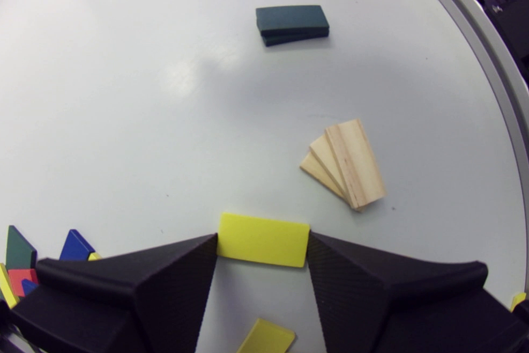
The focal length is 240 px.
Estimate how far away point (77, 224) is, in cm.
11.7
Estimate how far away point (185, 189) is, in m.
0.119
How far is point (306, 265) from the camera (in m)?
0.113
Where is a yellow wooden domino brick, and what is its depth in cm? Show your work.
Position in the image: (262, 240)
Opposite edges: (218, 234), (307, 246)
Size in pixels = √((307 - 218)² + (246 - 234)²) = 90 px
Real size ≈ 4.2 cm
Distance = focal length · real size / size in pixels = 240 · 4.2 / 90 = 11.2 cm
